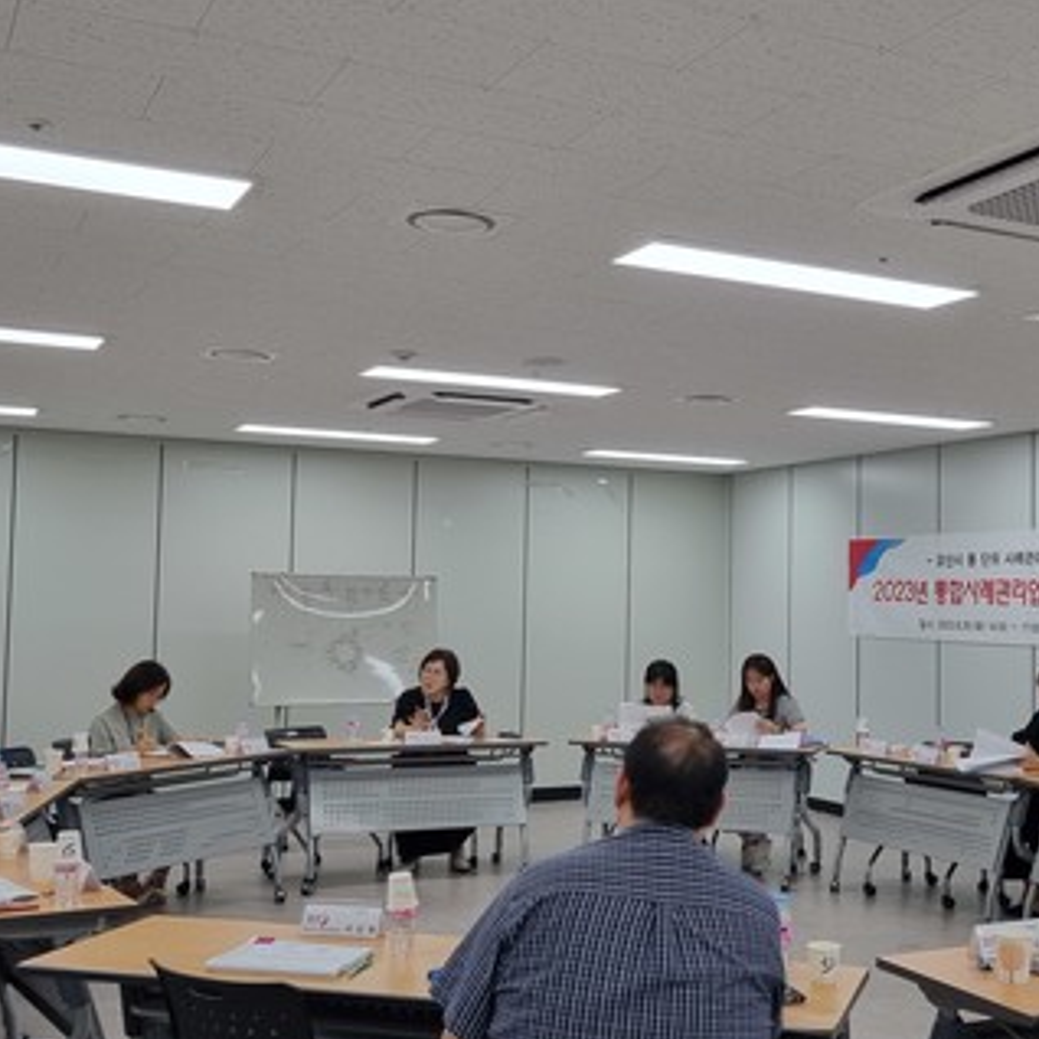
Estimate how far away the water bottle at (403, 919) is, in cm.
322.1
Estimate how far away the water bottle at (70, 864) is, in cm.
365.0
